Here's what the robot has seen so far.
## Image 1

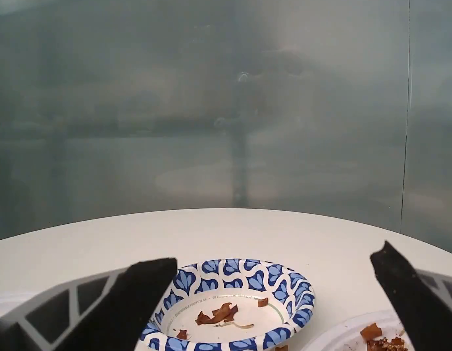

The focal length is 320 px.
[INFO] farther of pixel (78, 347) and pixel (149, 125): pixel (149, 125)
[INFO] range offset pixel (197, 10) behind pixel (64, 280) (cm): 37.6
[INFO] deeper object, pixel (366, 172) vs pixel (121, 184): pixel (121, 184)
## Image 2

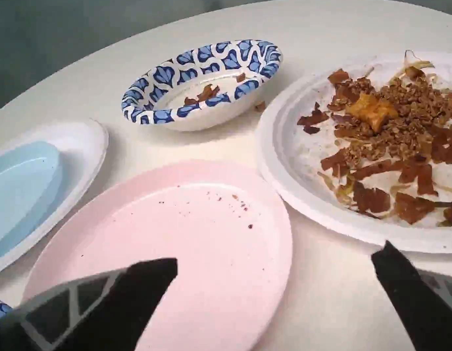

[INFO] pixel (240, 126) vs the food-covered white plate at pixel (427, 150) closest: food-covered white plate at pixel (427, 150)
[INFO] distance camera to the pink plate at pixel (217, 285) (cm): 19.5
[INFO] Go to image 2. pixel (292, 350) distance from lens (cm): 15.5
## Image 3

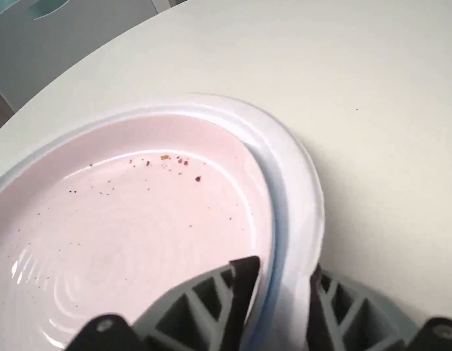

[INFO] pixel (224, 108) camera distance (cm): 16.9
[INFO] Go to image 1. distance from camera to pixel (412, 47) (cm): 71.2
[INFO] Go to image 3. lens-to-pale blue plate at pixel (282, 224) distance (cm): 11.9
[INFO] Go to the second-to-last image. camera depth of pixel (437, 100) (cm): 23.9
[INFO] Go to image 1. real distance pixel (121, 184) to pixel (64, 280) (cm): 53.5
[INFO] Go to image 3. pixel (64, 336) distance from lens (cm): 14.5
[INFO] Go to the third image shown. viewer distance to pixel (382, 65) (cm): 22.2
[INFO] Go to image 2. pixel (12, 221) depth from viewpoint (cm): 31.3
